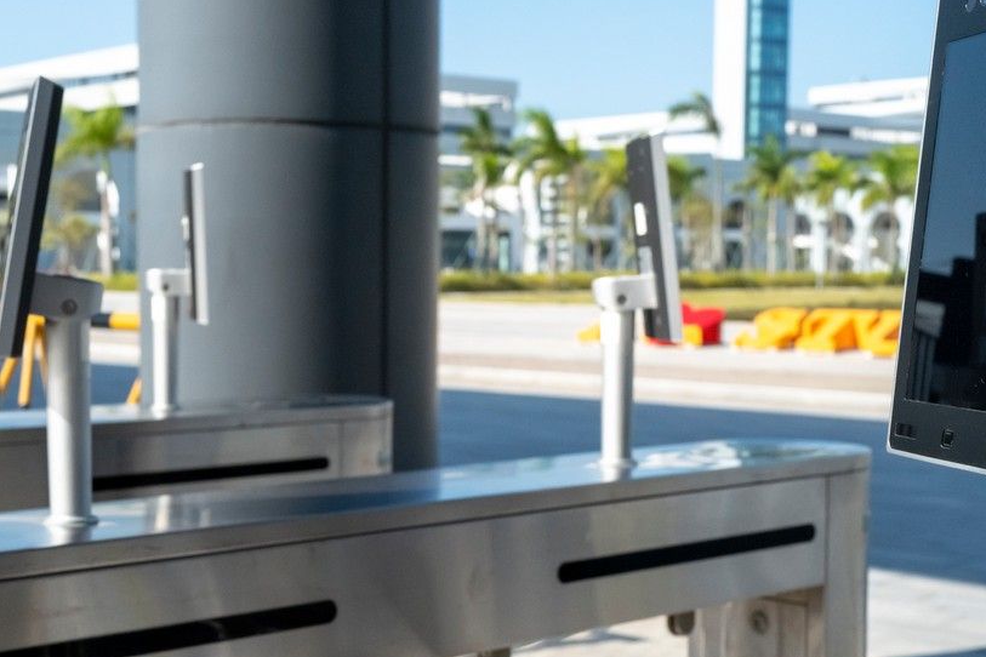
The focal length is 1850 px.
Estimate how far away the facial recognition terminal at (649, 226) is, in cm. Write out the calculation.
Edge pixels: (643, 136), (665, 342)
Actual size ≈ 28.6 cm
Size in the image = √((665 - 643)² + (342 - 136)²) = 207 px
Depth = focal length · actual size / size in the image = 1850 · 28.6 / 207 = 255.6 cm
